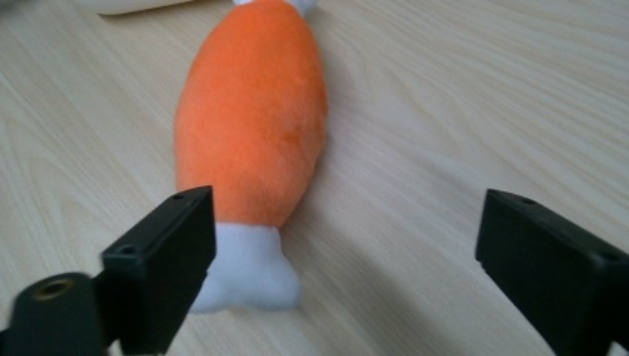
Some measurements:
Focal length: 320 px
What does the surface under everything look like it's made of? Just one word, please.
Wood
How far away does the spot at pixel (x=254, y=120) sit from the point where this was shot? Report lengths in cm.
About 13.7 cm.
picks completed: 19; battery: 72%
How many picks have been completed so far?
So far, 19 picks have been completed.
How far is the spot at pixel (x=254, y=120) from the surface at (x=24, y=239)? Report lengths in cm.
About 15.3 cm.
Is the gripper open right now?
Yes, it's open.
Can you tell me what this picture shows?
A plush toy shaped like a meat drumstick with a bone at each end lies on a pale wood-grain surface, with the black jaws of a gripper on either side of the view and part of a whitish object at the top edge.
